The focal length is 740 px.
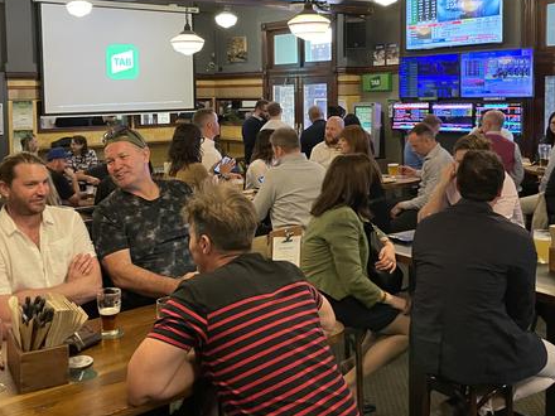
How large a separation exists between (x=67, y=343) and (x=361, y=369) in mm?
1677

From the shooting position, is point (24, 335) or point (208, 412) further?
point (208, 412)

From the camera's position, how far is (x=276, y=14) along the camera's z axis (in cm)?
1299

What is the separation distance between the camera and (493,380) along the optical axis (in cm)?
275

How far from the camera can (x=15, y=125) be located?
11.1 m

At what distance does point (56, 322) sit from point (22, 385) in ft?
0.64

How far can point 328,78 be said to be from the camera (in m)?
12.1

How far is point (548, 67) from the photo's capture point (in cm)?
950

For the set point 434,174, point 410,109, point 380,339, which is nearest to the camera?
point 380,339

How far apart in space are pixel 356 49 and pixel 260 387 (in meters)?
10.7

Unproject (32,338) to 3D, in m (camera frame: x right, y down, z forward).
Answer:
(-0.67, 0.36, 2.00)

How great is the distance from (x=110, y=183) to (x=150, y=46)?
854cm

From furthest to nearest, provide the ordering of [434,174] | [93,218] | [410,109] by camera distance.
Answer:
[410,109], [434,174], [93,218]

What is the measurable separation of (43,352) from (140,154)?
1389 millimetres

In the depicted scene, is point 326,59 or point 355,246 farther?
point 326,59

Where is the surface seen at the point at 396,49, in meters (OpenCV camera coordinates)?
(1.82, -2.42, 11.46)

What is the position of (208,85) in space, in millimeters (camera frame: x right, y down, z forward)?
(-1338, -2391, 14378)

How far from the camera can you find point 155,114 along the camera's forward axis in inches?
514

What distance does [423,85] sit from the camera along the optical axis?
10632 millimetres

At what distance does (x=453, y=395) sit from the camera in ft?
9.59

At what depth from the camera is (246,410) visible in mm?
1895

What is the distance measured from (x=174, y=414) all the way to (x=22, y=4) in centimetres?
962

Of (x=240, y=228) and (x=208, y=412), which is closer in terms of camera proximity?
(x=240, y=228)
